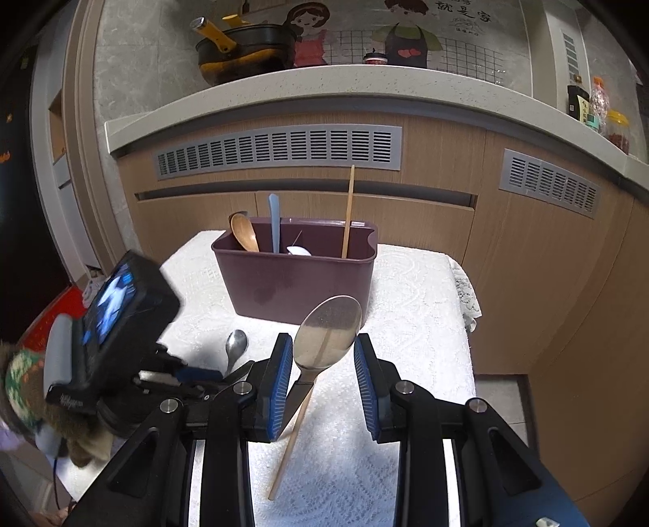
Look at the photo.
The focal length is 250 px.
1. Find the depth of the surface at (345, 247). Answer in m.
0.296
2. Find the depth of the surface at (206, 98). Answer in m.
0.358
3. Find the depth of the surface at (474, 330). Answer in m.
0.544
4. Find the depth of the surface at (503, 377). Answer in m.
0.680
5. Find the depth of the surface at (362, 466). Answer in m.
0.166
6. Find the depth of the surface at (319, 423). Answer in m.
0.204
